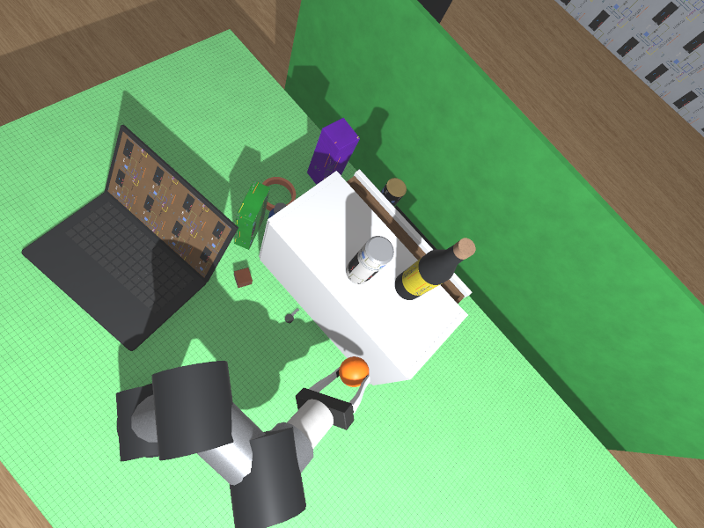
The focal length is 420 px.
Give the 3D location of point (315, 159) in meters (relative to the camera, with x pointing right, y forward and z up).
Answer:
(-0.093, 1.063, 0.265)

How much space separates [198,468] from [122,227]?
54.8cm

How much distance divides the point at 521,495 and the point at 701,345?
0.604 meters

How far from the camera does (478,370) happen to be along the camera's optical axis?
109.6 cm

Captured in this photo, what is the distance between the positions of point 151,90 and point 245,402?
2.710ft

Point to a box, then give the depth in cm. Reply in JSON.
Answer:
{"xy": [333, 150], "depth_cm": 97.6}

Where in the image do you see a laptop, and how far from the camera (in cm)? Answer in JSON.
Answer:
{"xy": [135, 245], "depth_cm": 94.1}

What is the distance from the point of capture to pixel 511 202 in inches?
48.82

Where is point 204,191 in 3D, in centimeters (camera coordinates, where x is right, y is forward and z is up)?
(-36.7, 104.0, 18.1)

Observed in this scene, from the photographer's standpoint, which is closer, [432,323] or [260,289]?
[432,323]

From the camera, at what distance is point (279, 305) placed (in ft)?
3.288

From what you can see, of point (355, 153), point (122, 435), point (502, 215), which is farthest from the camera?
point (355, 153)

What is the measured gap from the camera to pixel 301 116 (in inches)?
46.93

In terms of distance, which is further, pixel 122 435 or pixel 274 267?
pixel 274 267

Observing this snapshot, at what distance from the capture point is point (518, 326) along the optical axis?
1569 mm

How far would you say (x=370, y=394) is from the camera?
996 millimetres

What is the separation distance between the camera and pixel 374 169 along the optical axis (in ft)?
5.334

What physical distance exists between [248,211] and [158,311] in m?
0.299

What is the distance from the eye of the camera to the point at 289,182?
3.567 ft

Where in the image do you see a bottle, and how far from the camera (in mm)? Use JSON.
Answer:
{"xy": [432, 269], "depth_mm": 719}
